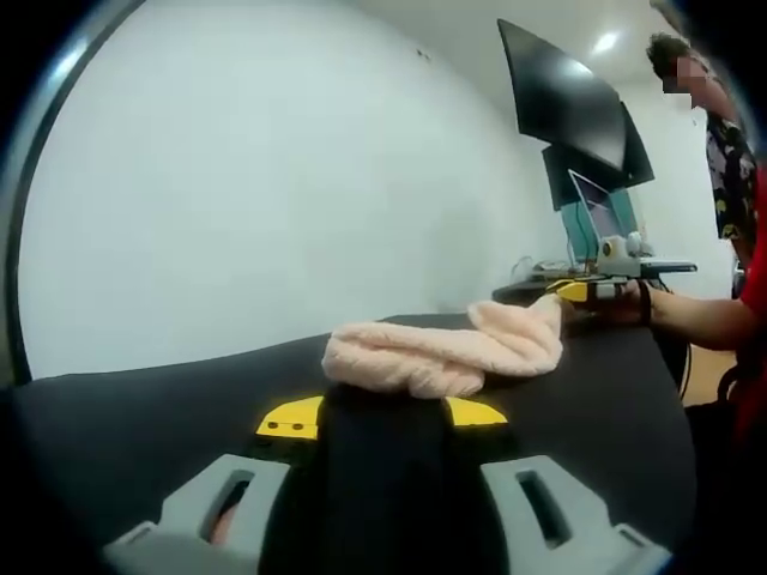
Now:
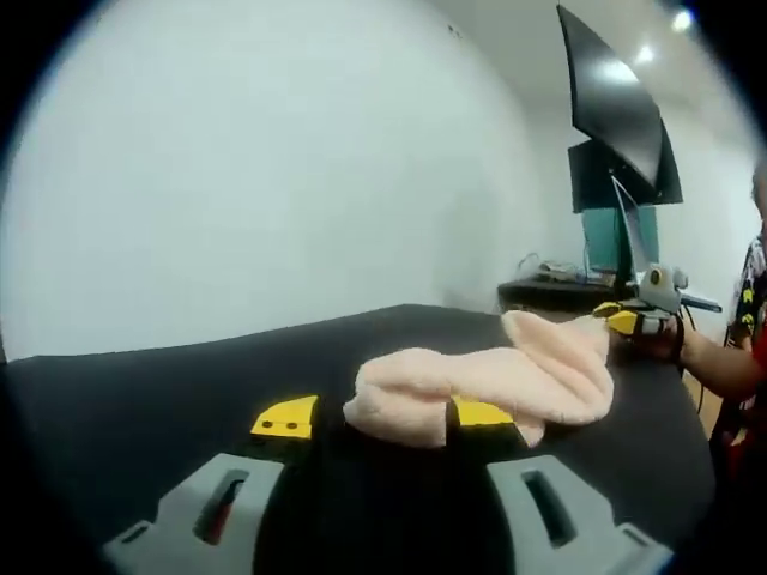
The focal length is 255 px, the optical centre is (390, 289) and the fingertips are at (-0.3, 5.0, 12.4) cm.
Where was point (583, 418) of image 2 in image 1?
[521, 370]
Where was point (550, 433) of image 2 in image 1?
[494, 381]
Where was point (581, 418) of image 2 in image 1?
[520, 369]
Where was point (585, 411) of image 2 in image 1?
[525, 364]
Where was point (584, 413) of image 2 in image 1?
[523, 366]
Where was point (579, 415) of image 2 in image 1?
[518, 367]
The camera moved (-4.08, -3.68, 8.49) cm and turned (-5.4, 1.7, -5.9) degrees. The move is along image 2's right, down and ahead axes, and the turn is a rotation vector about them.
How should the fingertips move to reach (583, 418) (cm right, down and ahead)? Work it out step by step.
Same point in image 1: (521, 370)
Lens distortion: too large to triangulate
Estimated depth ~ 14.0 cm
Right of the camera ~ 15.5 cm
Down from the camera ~ 10.4 cm
From the fingertips = (right, down, depth) - fingertips = (15.5, 10.4, 14.0) - (-0.3, 5.0, 12.4) = (15.8, 5.4, 1.6) cm
Between the fingers? no
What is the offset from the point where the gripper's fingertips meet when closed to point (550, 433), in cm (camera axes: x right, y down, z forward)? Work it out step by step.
Same point in image 1: (494, 381)
Lens distortion: too large to triangulate
Estimated depth ~ 15.0 cm
Right of the camera ~ 12.9 cm
Down from the camera ~ 11.6 cm
From the fingertips = (right, down, depth) - fingertips = (12.9, 11.6, 15.0) - (-0.3, 5.0, 12.4) = (13.2, 6.6, 2.6) cm
Between the fingers? no
